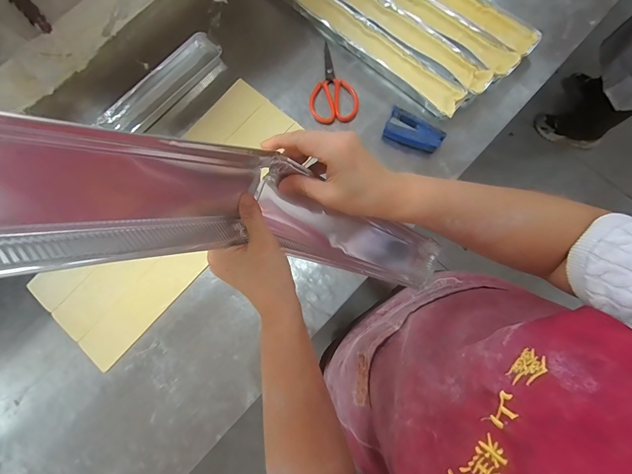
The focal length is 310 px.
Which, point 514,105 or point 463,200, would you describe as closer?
point 463,200

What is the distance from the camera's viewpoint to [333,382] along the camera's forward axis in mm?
551

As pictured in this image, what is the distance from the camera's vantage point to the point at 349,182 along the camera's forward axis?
286 mm

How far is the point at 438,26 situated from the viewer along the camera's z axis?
695 mm

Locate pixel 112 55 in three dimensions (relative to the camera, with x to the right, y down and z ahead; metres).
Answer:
(-0.463, -0.414, 0.715)

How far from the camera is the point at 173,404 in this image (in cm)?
56.6

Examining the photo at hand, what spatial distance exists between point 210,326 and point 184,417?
6.38 inches

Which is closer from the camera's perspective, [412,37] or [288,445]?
[288,445]

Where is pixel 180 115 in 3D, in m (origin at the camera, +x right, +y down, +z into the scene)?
(-0.291, -0.260, 0.672)

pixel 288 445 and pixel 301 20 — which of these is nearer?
pixel 288 445

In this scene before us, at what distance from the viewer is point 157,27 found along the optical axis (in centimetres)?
72.3

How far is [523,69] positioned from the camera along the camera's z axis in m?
0.67

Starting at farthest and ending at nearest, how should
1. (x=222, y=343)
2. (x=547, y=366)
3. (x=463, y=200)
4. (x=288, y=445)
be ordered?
(x=222, y=343), (x=463, y=200), (x=288, y=445), (x=547, y=366)

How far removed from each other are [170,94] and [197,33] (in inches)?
5.67

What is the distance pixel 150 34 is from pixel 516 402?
0.93 meters

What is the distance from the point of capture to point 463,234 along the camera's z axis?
0.32 metres

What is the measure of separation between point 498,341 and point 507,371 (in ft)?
0.12

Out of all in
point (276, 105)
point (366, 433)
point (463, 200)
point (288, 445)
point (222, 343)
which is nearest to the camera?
point (288, 445)

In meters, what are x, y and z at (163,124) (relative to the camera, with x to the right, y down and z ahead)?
(-0.323, -0.238, 0.664)

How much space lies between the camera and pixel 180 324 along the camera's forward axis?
58.9cm

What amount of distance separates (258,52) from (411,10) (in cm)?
36.0

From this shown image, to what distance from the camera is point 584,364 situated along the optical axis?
0.688ft

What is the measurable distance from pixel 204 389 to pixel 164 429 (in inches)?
3.69
